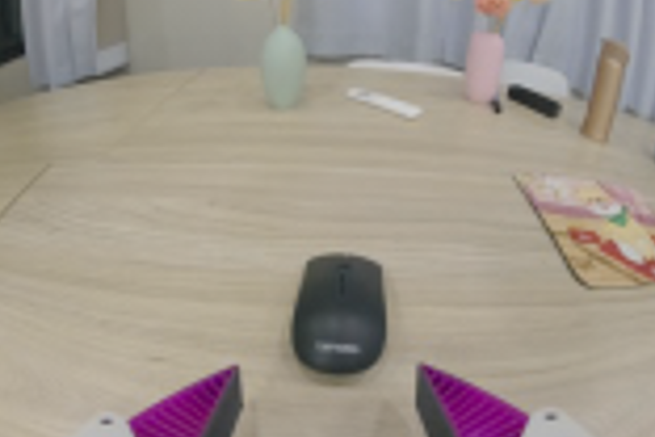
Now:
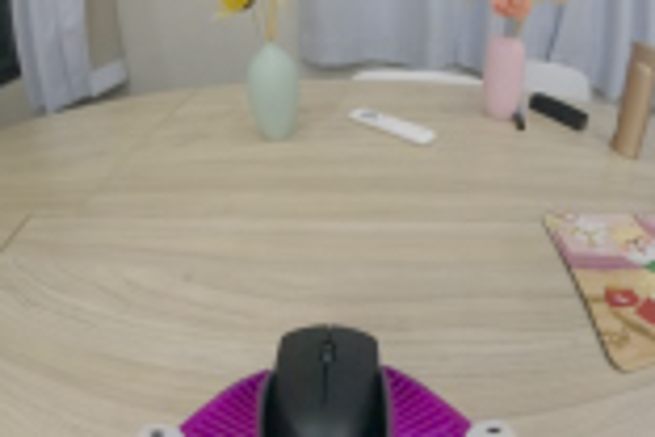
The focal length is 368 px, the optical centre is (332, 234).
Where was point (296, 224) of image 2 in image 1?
[304, 168]
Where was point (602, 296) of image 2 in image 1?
[566, 232]
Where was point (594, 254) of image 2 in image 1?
[559, 203]
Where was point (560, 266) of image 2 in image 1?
[528, 208]
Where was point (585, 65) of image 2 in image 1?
[565, 67]
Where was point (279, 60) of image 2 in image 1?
[290, 40]
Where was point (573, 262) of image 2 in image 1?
[539, 206]
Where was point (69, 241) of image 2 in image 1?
[93, 182]
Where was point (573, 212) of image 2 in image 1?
[540, 173]
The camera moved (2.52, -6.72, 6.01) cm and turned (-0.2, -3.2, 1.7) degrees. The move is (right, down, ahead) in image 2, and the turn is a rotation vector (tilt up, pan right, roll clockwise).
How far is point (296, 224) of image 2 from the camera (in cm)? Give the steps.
In image 1: (304, 168)
Lens distortion: small
With the camera's turn undone = (304, 168) rotated by (0.2, 3.2, -1.7) degrees = (323, 167)
Parallax in y = 167 - 224 = -57 px
Pixels from centre = 167 - 234 = -67 px
Depth = (focal length · move down - pixels from centre · move ahead) / parallax = (368 · (-6.72) - (-67) · 6.01) / (-57) = (-2472.96 - (-402.67)) / (-57) = -2070.29 / (-57) = 36.3 cm
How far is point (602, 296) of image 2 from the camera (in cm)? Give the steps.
In image 1: (566, 232)
Lens distortion: too large to triangulate
Estimated depth ≈ 26.1 cm
